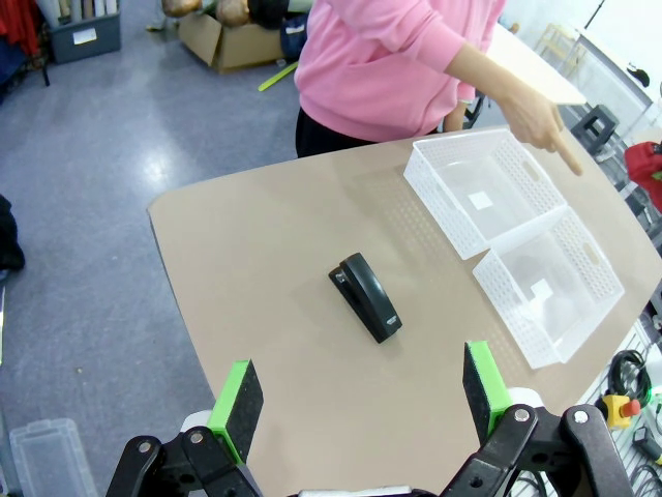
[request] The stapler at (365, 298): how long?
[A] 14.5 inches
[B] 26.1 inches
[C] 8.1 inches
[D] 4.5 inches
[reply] [D]
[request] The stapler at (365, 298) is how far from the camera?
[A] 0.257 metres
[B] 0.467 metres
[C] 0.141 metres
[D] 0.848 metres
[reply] [B]
